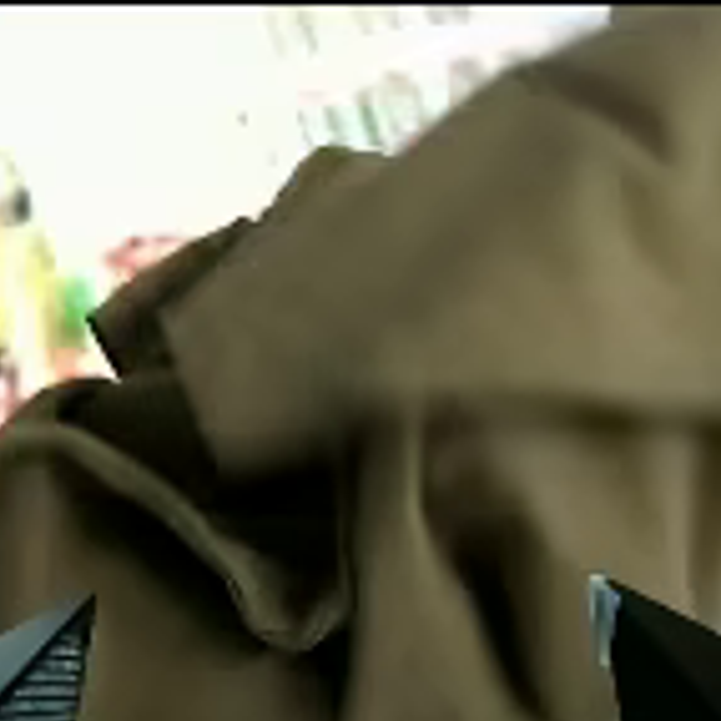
Looking through the camera, point (365, 88) is about 36.2 centimeters away.
Judging by eye, point (118, 239) is 31.9 centimeters from the camera.
The estimated depth of point (330, 103) from the camera is 35.6 centimeters.
Along the camera's viewing axis, point (83, 103) is 31.5 centimeters out.
Relative to the camera, point (254, 78) sits at a depth of 34.3 centimeters.
